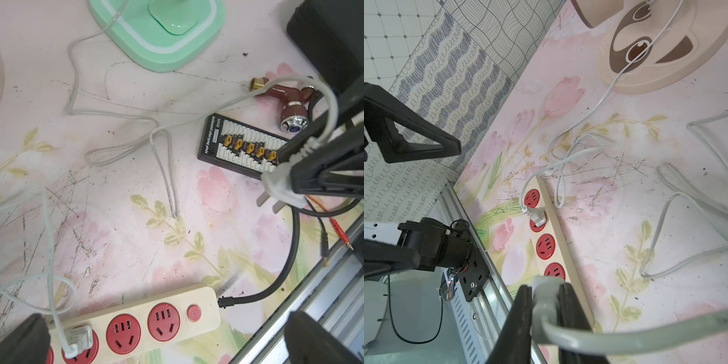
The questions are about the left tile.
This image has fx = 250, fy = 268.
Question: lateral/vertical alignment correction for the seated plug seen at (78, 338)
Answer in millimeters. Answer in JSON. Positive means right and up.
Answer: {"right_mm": -87, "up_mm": -148}

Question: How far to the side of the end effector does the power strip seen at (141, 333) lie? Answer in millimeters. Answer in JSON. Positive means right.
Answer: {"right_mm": -28}

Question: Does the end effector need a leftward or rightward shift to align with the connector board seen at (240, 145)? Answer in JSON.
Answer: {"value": "right"}

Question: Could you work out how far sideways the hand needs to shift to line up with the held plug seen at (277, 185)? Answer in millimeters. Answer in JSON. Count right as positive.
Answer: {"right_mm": 63}

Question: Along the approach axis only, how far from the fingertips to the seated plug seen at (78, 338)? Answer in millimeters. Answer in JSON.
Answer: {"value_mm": 93}

